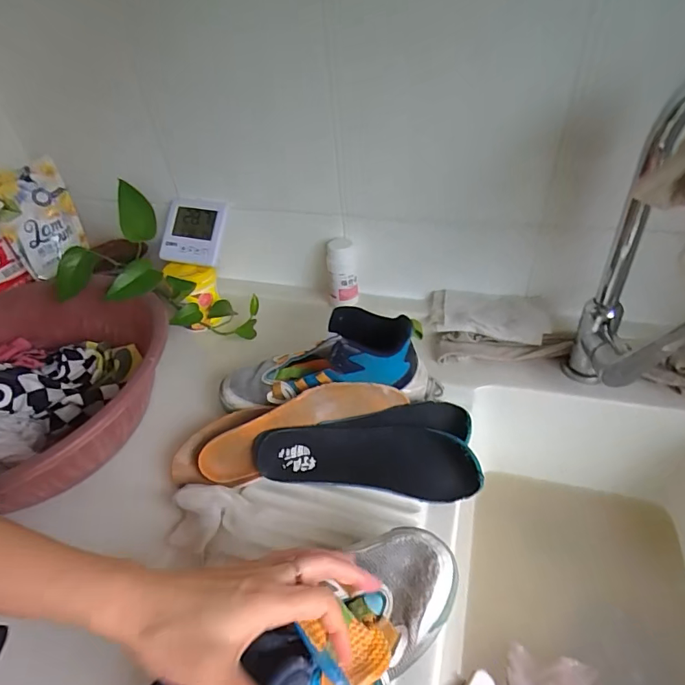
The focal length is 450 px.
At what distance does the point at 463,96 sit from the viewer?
41.1 centimetres

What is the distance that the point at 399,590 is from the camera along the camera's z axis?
0.347m

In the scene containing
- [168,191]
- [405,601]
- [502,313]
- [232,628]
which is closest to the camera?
[232,628]

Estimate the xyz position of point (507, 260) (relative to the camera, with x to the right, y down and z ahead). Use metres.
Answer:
(0.270, -0.133, 0.736)

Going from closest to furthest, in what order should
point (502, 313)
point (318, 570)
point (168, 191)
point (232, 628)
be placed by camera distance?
point (232, 628)
point (318, 570)
point (502, 313)
point (168, 191)

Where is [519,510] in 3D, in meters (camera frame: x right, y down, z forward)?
(0.231, 0.219, 0.590)

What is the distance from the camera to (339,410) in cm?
50.1

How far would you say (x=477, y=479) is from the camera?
46.3 cm

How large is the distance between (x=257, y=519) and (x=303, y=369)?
18.0 cm

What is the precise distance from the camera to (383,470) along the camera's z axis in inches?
19.13

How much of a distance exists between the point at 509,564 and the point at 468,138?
0.501 m

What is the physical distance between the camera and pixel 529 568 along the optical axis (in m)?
0.548

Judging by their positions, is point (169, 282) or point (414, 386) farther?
point (169, 282)

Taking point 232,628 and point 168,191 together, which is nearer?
point 232,628

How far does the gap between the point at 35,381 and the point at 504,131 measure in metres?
0.615

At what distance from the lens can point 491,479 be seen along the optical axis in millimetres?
616

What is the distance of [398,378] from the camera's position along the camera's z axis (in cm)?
50.2

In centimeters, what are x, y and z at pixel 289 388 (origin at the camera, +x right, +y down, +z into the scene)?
(-6.0, 5.2, 50.9)

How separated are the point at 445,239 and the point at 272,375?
349mm

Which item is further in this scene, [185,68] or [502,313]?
[502,313]

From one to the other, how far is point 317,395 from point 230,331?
260 millimetres

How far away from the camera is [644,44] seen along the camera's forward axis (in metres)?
0.464

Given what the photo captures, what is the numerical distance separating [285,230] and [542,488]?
0.546 meters
